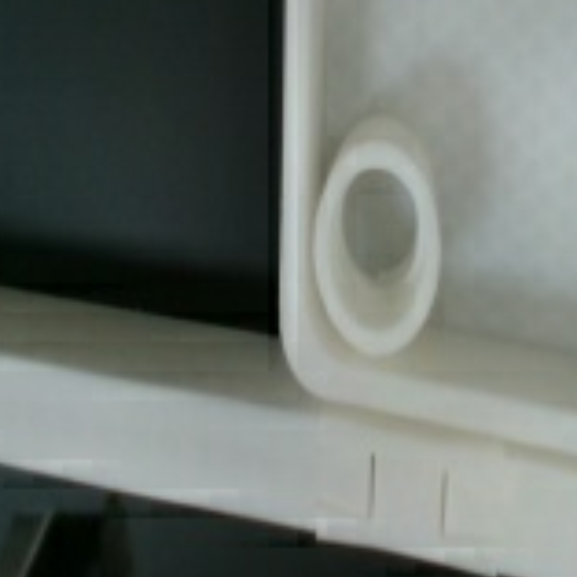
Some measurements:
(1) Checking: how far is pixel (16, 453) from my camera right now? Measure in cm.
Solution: 18.6
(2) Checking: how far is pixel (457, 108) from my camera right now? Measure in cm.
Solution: 16.6
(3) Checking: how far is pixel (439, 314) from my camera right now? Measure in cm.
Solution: 17.8
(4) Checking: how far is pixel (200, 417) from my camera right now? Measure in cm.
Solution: 17.3
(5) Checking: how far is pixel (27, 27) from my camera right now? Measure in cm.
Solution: 19.3
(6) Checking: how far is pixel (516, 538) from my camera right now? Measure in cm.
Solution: 15.8
